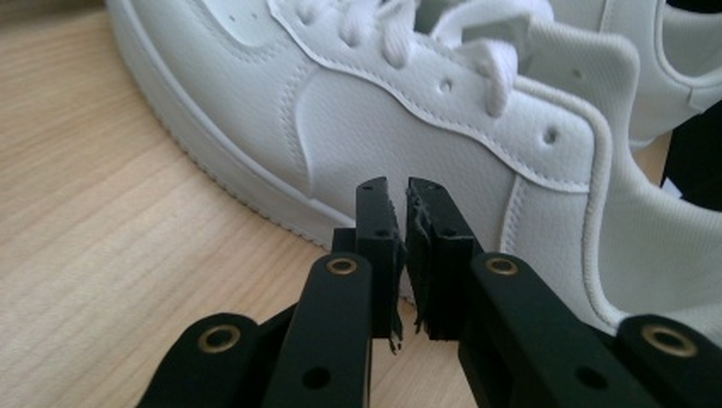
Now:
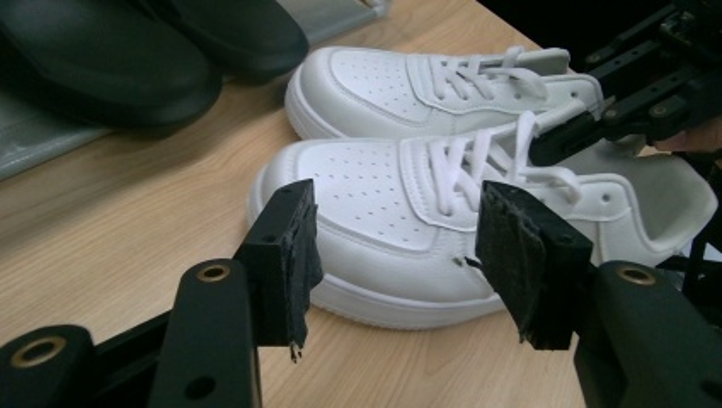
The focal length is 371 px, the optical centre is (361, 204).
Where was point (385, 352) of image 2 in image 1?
hidden
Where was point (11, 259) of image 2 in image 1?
out of view
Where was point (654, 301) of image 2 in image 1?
on the gripper
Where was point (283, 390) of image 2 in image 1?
hidden
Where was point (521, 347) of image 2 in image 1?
hidden
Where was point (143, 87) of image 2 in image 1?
out of view
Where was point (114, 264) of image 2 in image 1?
out of view
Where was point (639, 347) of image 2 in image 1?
on the gripper
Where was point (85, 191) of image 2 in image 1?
out of view
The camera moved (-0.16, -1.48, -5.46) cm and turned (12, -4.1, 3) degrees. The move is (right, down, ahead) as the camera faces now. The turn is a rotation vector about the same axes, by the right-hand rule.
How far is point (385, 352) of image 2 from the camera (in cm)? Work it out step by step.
In image 1: hidden, so can't triangulate
Depth: about 20.6 cm
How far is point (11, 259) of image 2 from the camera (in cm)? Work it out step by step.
In image 1: out of view, so can't triangulate
Depth: about 17.2 cm
